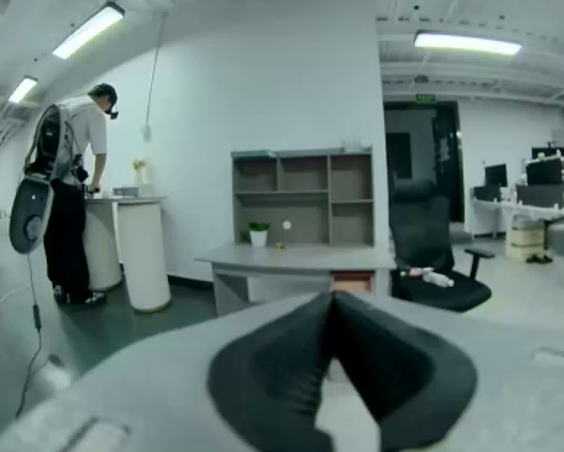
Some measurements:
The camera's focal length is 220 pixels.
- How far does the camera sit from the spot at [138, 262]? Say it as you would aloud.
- one hundred thirty-seven centimetres
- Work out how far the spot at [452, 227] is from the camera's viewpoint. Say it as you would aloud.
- three hundred five centimetres
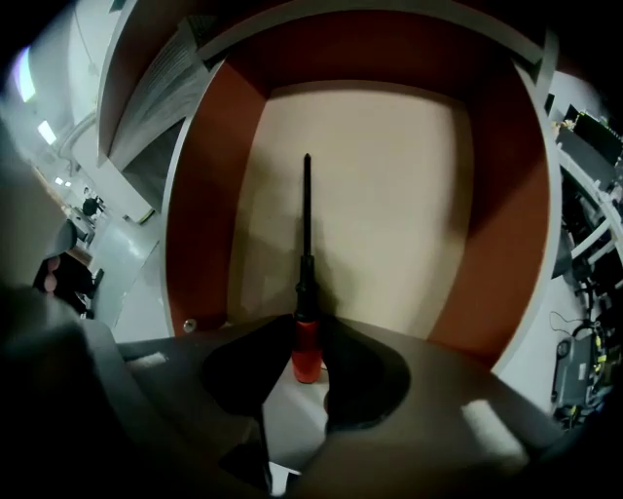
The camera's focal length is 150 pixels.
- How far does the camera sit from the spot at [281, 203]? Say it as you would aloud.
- ten centimetres
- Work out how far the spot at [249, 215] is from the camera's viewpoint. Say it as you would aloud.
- eleven centimetres
